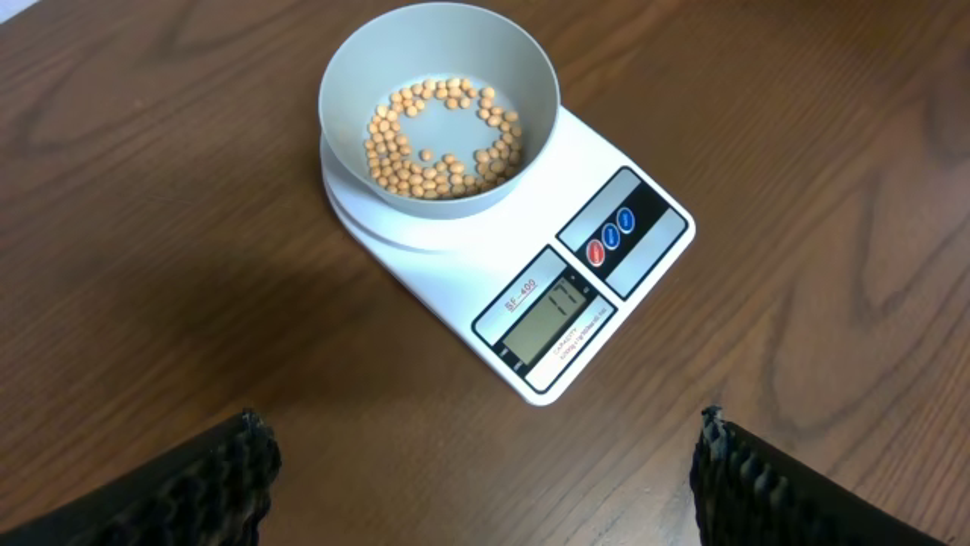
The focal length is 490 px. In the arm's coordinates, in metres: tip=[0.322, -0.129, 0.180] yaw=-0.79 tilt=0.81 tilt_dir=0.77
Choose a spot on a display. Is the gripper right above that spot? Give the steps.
Display: at (561, 304)
Spot straight below the gripper: (480, 454)
Gap right in the picture ≈ 0.045 m
Gap up in the picture ≈ 0.081 m
Picture right, in the arm's axes = (cos(yaw), sin(yaw)) = (cos(-0.79), sin(-0.79)) = (0.704, -0.710)
Picture up, in the arm's axes = (-sin(yaw), cos(yaw)) = (0.710, 0.704)
Move = gap right * picture right + gap up * picture up = 0.045 * (0.704, -0.710) + 0.081 * (0.710, 0.704) = (0.089, 0.025) m
Target = tip + move = (0.322, -0.129) + (0.089, 0.025) = (0.411, -0.104) m
Distance to move = sqrt(0.089^2 + 0.025^2) = 0.092 m
Lined up (within 0.02 m)? 0.092 >= 0.02, so no
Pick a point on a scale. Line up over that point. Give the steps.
Scale: at (534, 273)
Spot straight below the gripper: (480, 454)
Gap right in the picture ≈ 0.029 m
Gap up in the picture ≈ 0.098 m
Picture right, in the arm's axes = (cos(yaw), sin(yaw)) = (cos(-0.79), sin(-0.79)) = (0.704, -0.710)
Picture up, in the arm's axes = (-sin(yaw), cos(yaw)) = (0.710, 0.704)
Move = gap right * picture right + gap up * picture up = 0.029 * (0.704, -0.710) + 0.098 * (0.710, 0.704) = (0.090, 0.048) m
Target = tip + move = (0.322, -0.129) + (0.090, 0.048) = (0.412, -0.081) m
Distance to move = sqrt(0.090^2 + 0.048^2) = 0.102 m
Lined up before moving (within 0.02 m)? 0.102 >= 0.02, so no
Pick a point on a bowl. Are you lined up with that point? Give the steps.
Bowl: at (440, 40)
Spot straight below the gripper: (480, 454)
Gap right in the picture ≈ -0.026 m
Gap up in the picture ≈ 0.219 m
Picture right, in the arm's axes = (cos(yaw), sin(yaw)) = (cos(-0.79), sin(-0.79)) = (0.704, -0.710)
Picture up, in the arm's axes = (-sin(yaw), cos(yaw)) = (0.710, 0.704)
Move = gap right * picture right + gap up * picture up = -0.026 * (0.704, -0.710) + 0.219 * (0.710, 0.704) = (0.137, 0.173) m
Target = tip + move = (0.322, -0.129) + (0.137, 0.173) = (0.459, 0.044) m
Distance to move = sqrt(0.137^2 + 0.173^2) = 0.221 m
Lined up (within 0.02 m)? 0.221 >= 0.02, so no
